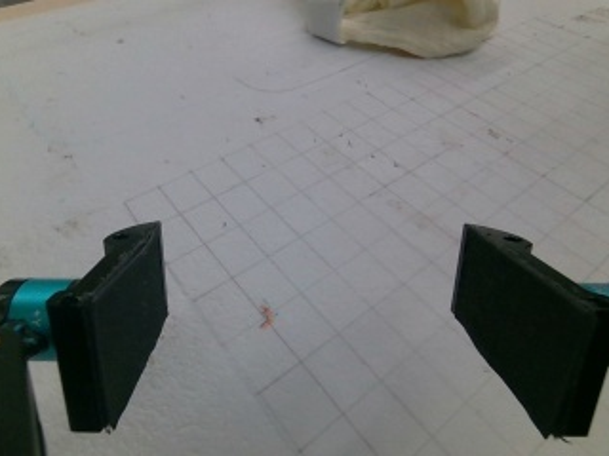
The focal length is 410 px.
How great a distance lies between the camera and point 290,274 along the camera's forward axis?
18.5 cm

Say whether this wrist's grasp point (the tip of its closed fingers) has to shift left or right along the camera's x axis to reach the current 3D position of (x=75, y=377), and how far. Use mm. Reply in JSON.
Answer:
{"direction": "left", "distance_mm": 39}

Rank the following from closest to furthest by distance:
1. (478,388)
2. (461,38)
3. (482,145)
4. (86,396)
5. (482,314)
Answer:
(86,396) < (482,314) < (478,388) < (482,145) < (461,38)

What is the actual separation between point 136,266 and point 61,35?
13.07 inches

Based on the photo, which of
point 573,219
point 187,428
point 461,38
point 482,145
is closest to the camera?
point 187,428

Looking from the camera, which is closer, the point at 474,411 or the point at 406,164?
the point at 474,411

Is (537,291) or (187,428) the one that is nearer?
(537,291)

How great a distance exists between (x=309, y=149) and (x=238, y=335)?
124 millimetres

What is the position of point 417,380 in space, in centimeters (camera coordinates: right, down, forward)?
(4.2, 5.8, 15.9)

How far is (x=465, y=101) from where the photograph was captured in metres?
0.29

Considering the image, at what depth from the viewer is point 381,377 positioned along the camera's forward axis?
158 millimetres

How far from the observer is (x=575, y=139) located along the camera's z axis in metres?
0.27

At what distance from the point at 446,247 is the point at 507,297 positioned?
0.12 m

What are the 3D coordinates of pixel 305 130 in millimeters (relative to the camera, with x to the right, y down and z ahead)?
(0, -61, 256)

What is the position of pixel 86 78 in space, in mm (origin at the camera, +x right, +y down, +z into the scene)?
(-154, -106, 278)

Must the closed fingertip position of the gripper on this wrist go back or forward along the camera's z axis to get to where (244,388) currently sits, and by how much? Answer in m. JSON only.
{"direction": "forward", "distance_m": 0.036}

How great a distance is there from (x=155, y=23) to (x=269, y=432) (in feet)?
1.11

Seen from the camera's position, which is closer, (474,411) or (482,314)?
(482,314)

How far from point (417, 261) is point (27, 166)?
213mm

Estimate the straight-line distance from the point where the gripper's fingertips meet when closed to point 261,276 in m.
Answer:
0.07

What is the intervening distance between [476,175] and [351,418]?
15.6 centimetres

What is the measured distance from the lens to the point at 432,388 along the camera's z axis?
158mm

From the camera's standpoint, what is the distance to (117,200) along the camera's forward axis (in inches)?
8.10

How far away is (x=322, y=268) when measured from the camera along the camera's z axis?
0.619 feet

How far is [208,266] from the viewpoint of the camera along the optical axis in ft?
0.60

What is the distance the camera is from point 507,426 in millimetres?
151

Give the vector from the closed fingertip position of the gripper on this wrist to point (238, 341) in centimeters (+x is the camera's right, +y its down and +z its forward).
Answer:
(-2.6, 3.7, 4.8)
